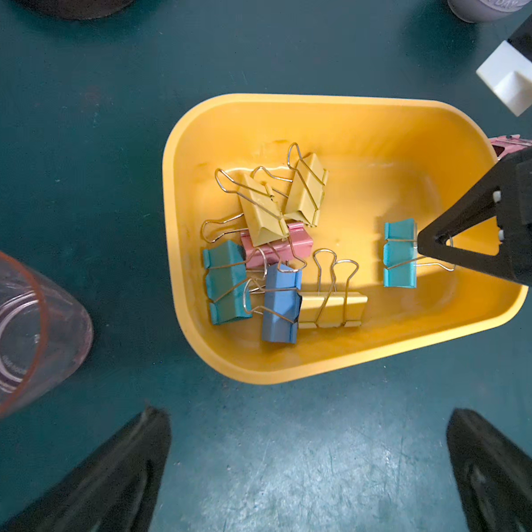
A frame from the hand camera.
To pan the camera from the teal binder clip located at (400, 231) toward the blue clip located at (226, 279), which way should it not turn, left or right? -> Right
If the camera photo were rotated 180 degrees, which side of the blue clip located at (226, 279) would the teal binder clip located at (400, 231) appear on: right or left? -> Left
